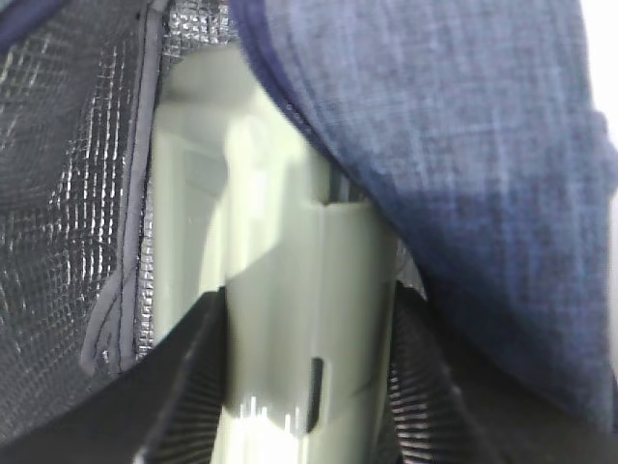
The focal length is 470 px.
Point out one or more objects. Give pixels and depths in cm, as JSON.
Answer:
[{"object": "lunch box", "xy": [291, 320], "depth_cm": 9.7}]

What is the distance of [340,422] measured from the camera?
0.10 m

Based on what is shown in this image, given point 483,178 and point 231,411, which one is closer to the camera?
point 483,178

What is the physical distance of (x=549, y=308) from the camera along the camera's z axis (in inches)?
3.18

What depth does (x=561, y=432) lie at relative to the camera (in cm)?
6.1

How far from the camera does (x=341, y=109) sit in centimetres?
8.1

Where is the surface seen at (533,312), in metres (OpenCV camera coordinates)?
(0.038, 0.017, 0.082)

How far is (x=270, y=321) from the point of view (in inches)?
3.87

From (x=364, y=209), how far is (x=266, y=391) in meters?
0.04

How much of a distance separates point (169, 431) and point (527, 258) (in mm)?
61

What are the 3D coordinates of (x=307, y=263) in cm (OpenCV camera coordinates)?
(-0.1, 1.0, 9.4)

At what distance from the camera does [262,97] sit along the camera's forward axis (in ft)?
0.32

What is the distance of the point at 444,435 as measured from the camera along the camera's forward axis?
0.07 meters

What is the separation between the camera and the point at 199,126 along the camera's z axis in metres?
0.11

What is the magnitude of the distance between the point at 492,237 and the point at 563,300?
0.052 ft

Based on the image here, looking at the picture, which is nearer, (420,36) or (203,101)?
(420,36)
